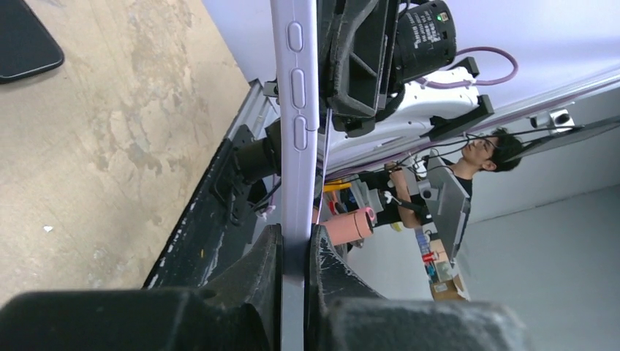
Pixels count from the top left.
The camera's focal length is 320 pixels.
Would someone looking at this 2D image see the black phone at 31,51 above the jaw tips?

yes

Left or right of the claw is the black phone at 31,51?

left

